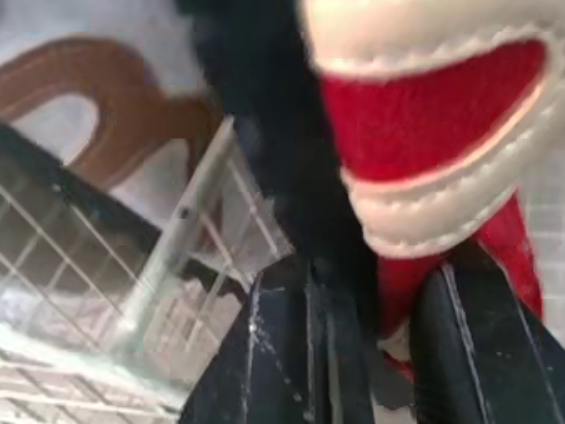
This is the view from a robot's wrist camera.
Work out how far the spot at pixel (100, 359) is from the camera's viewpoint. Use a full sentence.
The distance between the camera and the spot at pixel (100, 359) comes out to 4.1 inches.

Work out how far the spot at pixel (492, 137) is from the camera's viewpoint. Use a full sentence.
The distance between the camera and the spot at pixel (492, 137) comes out to 2.5 inches.

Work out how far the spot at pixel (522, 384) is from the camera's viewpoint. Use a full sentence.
The distance between the camera and the spot at pixel (522, 384) comes out to 2.5 inches.

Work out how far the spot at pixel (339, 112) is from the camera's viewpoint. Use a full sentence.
The distance between the camera and the spot at pixel (339, 112) comes out to 2.4 inches.

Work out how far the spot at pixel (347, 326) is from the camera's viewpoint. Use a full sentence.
The distance between the camera and the spot at pixel (347, 326) comes out to 2.9 inches.

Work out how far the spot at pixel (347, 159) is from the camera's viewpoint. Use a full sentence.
The distance between the camera and the spot at pixel (347, 159) comes out to 2.5 inches.

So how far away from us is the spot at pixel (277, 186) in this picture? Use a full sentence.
The distance from the camera to the spot at pixel (277, 186) is 2.8 inches.

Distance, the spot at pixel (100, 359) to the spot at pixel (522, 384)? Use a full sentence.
Measured point to point, the spot at pixel (100, 359) and the spot at pixel (522, 384) are 2.6 inches apart.

